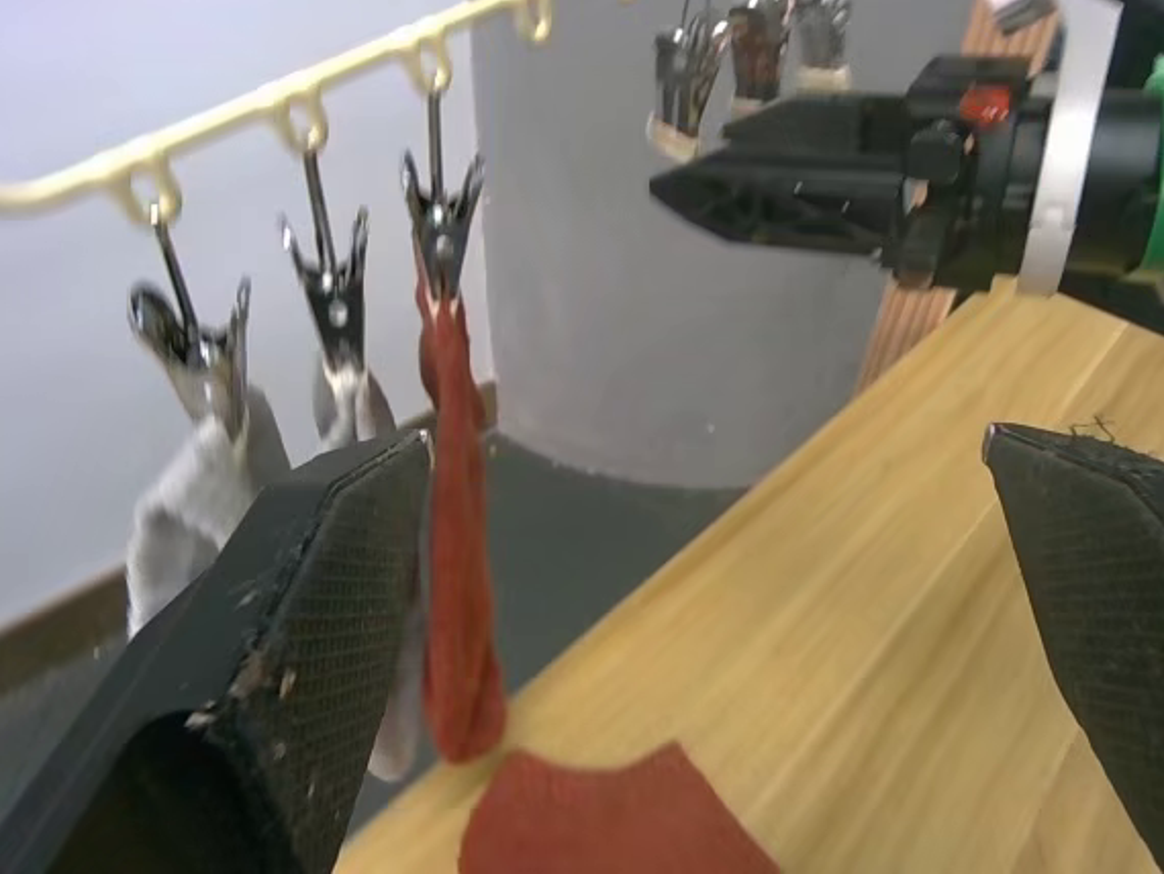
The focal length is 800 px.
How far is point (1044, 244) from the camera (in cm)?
19.3
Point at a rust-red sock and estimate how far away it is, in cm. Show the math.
Position in the image: (646, 817)
Edge pixels: (474, 808), (728, 808)
Apparent size = 728 − 474 = 254 px
Real size ≈ 9.1 cm
Depth = focal length × real size ÷ apparent size = 800 × 9.1 ÷ 254 = 28.7 cm
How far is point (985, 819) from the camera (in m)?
0.283
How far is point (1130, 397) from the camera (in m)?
0.471
